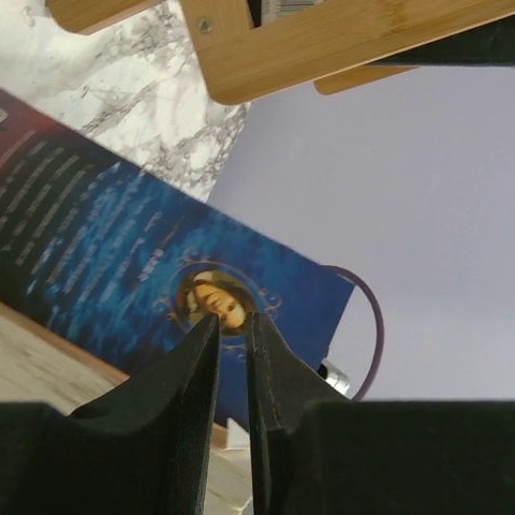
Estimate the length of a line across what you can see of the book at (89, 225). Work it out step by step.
Physical size ≈ 7.5 cm
Endpoints: (36, 322), (126, 160)
Size in pixels = sqrt((126 - 36)^2 + (322 - 160)^2) = 185 px
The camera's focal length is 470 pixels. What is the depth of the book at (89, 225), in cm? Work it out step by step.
Distance from the camera = focal length * physical size / size in pixels = 470 * 7.5 / 185 = 19.1 cm
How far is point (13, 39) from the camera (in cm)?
23.5
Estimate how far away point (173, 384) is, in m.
0.086
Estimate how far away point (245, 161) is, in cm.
81.5
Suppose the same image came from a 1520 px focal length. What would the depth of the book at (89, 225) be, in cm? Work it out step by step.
Distance from the camera = focal length * physical size / size in pixels = 1520 * 7.5 / 185 = 61.6 cm
